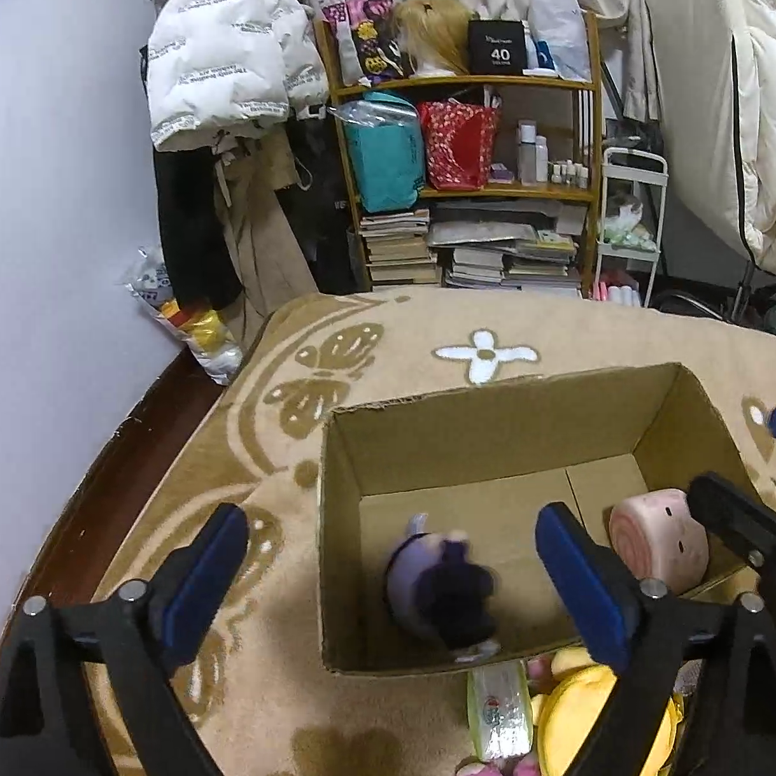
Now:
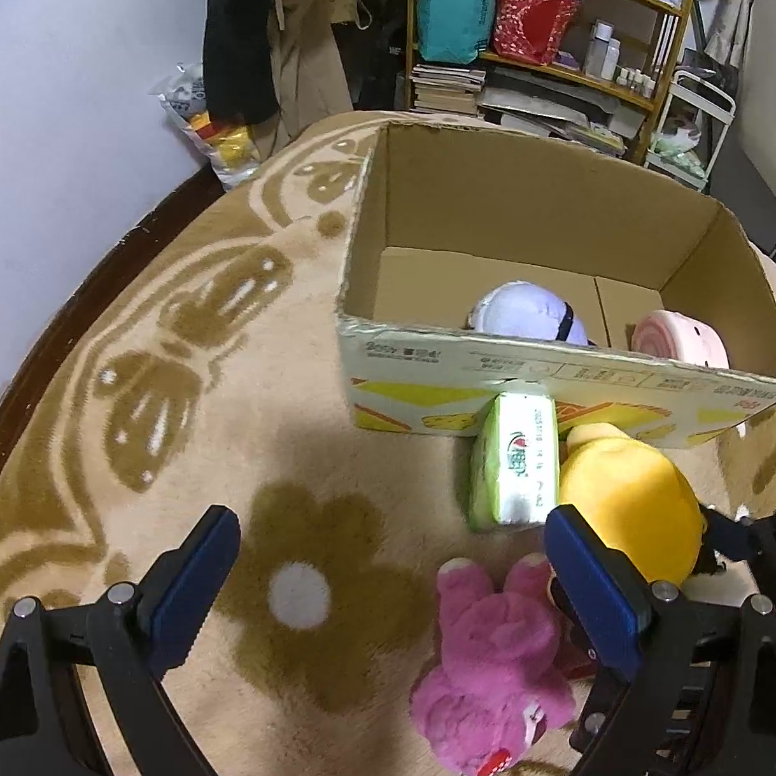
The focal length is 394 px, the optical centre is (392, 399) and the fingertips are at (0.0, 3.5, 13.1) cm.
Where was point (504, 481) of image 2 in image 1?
[484, 733]
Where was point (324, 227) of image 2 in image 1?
[302, 480]
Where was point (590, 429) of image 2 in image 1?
[566, 652]
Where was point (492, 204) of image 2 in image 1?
[450, 450]
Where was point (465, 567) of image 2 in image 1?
[479, 770]
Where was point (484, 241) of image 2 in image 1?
[453, 473]
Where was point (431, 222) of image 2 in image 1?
[397, 474]
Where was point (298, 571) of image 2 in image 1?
out of view
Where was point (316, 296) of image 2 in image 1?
[308, 559]
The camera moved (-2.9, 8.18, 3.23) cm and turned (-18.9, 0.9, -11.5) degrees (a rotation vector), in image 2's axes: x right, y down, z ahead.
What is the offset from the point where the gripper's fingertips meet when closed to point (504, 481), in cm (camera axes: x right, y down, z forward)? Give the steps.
In image 1: (484, 733)
Lens distortion: large, but it has little effect on this depth
Corrected for the turn = (484, 733) rotated by (18.9, -0.9, 11.5) degrees = (417, 562)
Shift in x = 417 − 504 = -87 px
Pixels from centre = 417 − 392 = 25 px
Depth = (focal length × move right − pixels from centre × move ahead) / shift = (394 × (-2.9) − 25 × 3.23) / (-87) = (-1142.6 − 80.75) / (-87) = -1223.35 / (-87) = 14.1 cm
Right of the camera ≈ 4.2 cm
Down from the camera ≈ 3.1 cm
Offset = (right, down, depth) − fingertips = (4.2, 3.1, 14.1) − (0.0, 3.5, 13.1) = (4.2, -0.4, 1.0) cm
Would closing now pinch that exact spot? maybe
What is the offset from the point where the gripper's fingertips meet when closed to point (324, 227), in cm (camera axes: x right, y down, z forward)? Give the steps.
In image 1: (302, 480)
Lens distortion: too large to triangulate
Estimated depth ≈ 30.0 cm
Right of the camera ≈ -5.6 cm
Down from the camera ≈ -14.2 cm
Offset = (right, down, depth) − fingertips = (-5.6, -14.2, 30.0) − (0.0, 3.5, 13.1) = (-5.6, -17.7, 16.9) cm
Would closing now pinch that exact spot? no
